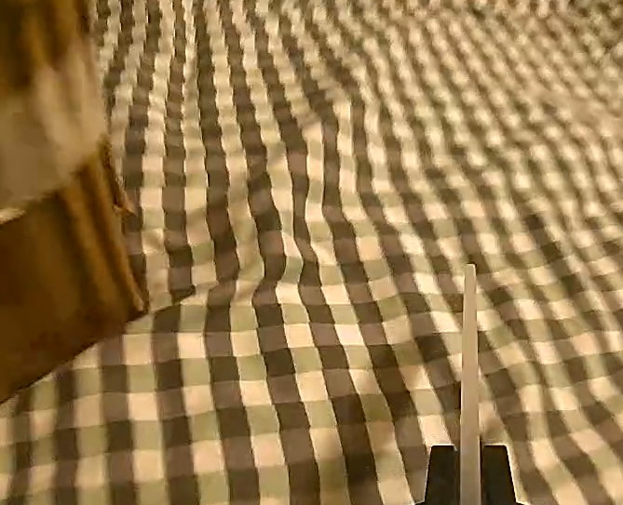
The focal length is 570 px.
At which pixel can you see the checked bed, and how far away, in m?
(318, 165), 0.255 m

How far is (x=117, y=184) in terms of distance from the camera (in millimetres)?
165

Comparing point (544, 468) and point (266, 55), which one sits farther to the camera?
point (266, 55)

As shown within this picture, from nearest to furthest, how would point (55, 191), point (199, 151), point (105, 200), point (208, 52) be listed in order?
point (55, 191)
point (105, 200)
point (199, 151)
point (208, 52)

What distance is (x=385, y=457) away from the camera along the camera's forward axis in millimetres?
171

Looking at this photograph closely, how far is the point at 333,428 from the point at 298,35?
262mm

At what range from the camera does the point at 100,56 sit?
1.024ft

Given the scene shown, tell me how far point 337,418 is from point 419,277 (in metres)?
0.073

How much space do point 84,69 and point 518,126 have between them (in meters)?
0.257

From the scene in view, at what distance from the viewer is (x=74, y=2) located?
10.8 cm

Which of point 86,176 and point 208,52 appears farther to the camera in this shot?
point 208,52

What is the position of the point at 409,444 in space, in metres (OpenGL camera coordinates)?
(0.030, -0.061, -0.174)

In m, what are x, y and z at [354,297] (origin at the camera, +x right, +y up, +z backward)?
(0.016, -0.017, -0.216)

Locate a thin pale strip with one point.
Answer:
[469,370]

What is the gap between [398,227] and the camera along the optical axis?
243 millimetres

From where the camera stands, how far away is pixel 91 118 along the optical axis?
0.135m

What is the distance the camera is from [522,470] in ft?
0.546

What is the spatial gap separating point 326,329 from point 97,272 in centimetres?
8.3

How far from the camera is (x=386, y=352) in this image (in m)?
0.199
